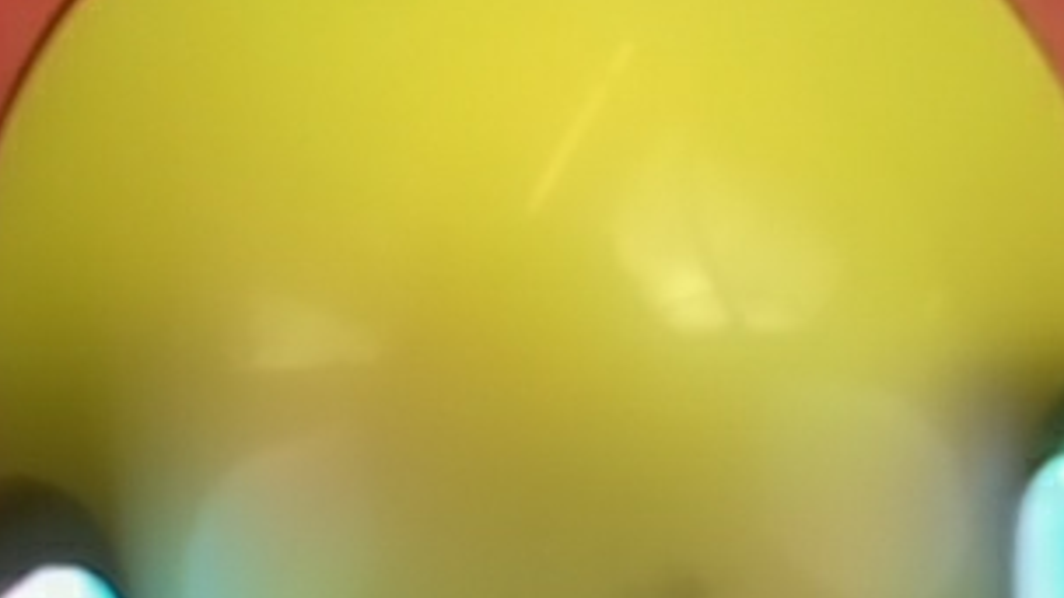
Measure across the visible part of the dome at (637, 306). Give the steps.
Physical span ≈ 6.2 cm
Opposite edges: (136, 590), (1053, 71)
Span in pixels = √((1053 − 136)² + (590 − 71)²) = 1054 px
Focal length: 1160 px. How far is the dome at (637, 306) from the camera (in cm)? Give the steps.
Depth = focal length × physical span / span in pixels = 1160 × 6.2 / 1054 = 6.8 cm
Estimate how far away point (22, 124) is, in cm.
6.8
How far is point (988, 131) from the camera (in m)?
0.068
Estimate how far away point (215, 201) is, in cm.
6.5
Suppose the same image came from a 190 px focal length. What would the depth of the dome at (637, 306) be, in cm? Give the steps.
Depth = focal length × physical span / span in pixels = 190 × 6.2 / 1054 = 1.1 cm
